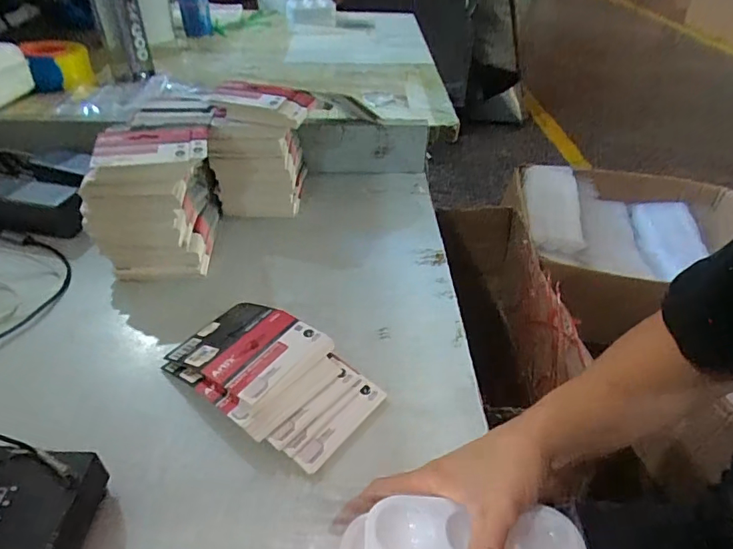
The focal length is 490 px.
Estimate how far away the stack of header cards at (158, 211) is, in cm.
58.9
